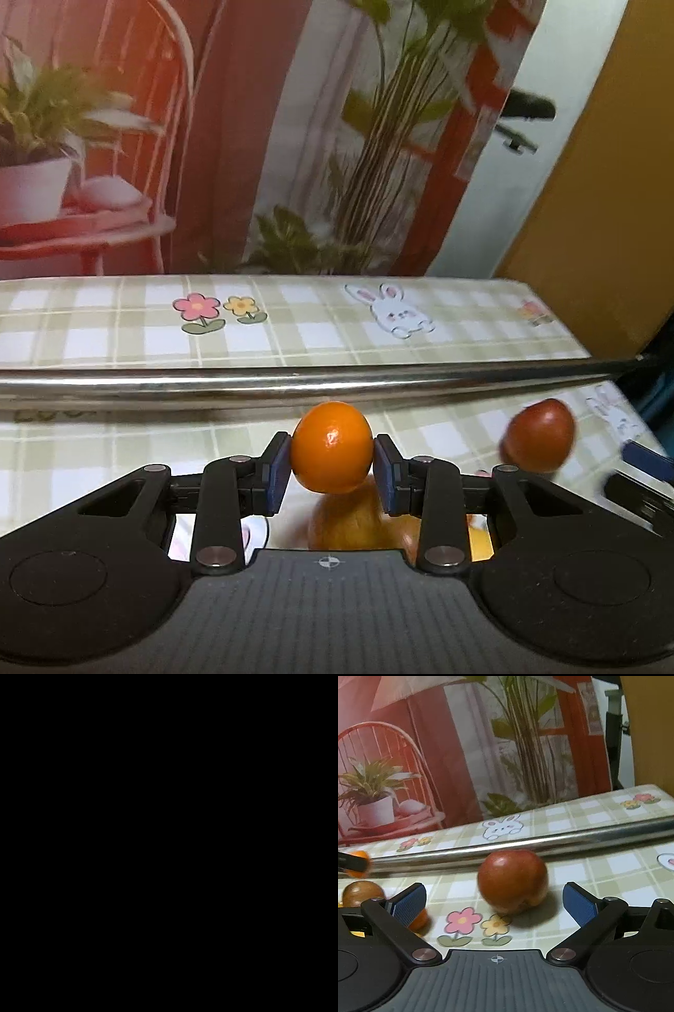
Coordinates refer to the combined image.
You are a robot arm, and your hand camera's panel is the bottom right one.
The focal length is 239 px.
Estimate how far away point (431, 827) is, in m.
0.72
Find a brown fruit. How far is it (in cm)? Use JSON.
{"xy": [360, 893], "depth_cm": 23.7}
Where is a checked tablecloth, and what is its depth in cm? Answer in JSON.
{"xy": [616, 878], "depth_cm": 23.1}
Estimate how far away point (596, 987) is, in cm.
4.1
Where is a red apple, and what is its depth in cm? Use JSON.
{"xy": [512, 880], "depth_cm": 20.8}
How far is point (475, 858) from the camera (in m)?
0.32
